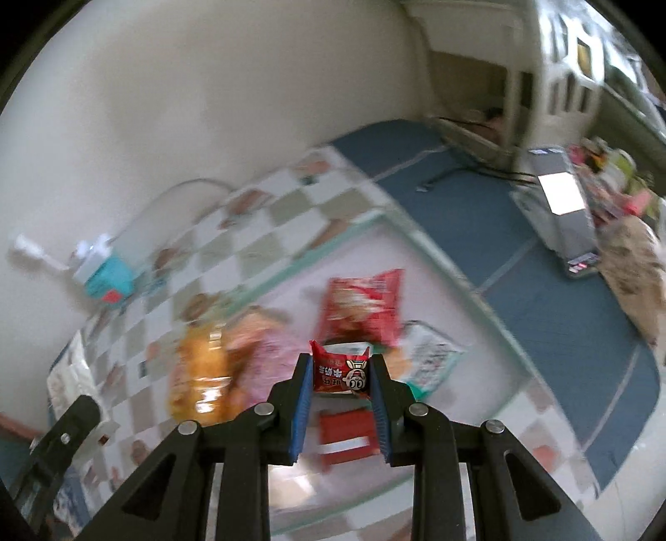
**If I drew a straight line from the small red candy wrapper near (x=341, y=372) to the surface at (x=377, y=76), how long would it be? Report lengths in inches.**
roughly 20.9 inches

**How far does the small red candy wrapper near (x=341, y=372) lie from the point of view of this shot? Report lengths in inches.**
The small red candy wrapper near (x=341, y=372) sits about 4.6 inches away.

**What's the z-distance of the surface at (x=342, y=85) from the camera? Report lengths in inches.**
That's 14.2 inches.

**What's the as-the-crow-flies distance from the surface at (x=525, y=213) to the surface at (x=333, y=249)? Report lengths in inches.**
~10.6 inches

